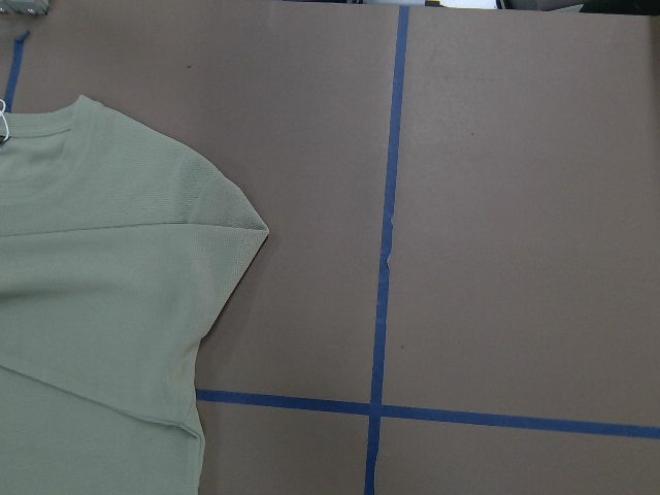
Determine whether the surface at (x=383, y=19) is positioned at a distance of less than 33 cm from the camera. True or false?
False.

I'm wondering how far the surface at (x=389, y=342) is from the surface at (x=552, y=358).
Around 14.5 cm.

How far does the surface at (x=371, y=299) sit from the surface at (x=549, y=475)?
Around 21.3 cm.

